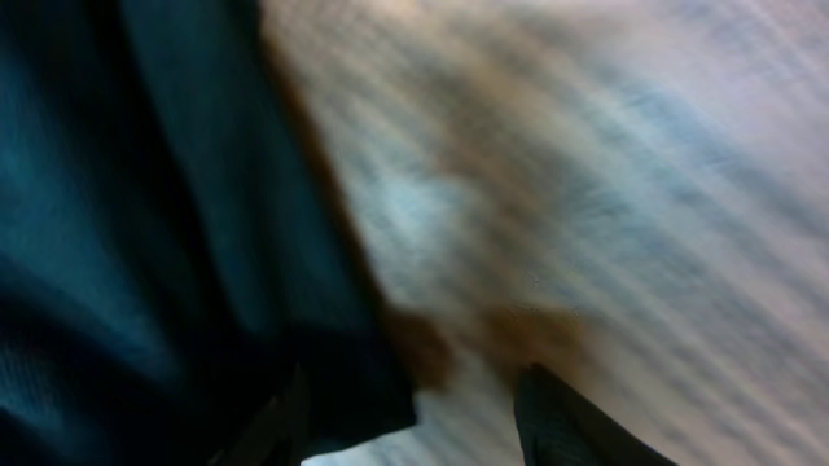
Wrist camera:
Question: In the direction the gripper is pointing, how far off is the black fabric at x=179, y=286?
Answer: 10mm

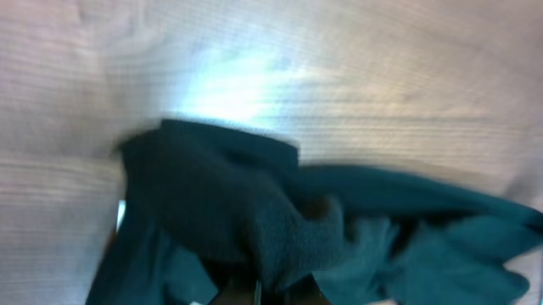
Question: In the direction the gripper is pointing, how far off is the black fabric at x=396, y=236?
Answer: 216mm

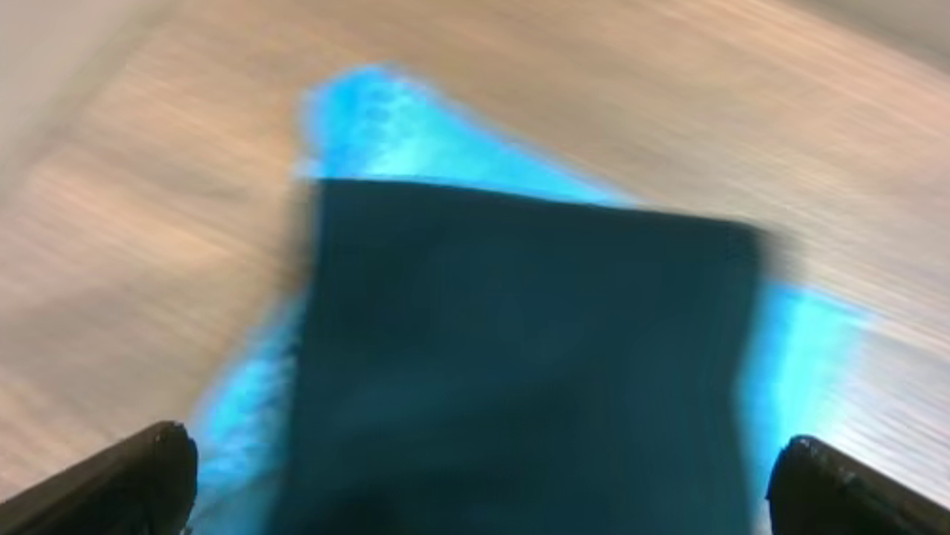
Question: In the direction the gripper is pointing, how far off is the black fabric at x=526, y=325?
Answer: 150mm

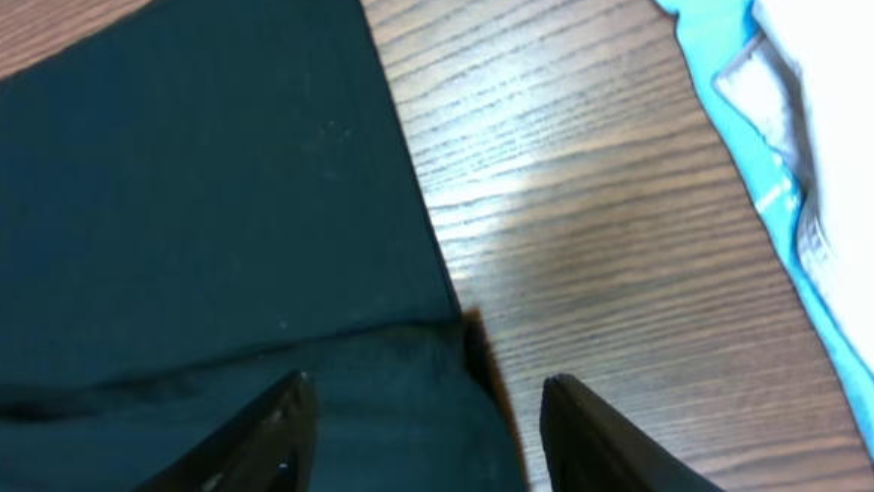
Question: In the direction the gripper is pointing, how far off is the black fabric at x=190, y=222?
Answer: 181mm

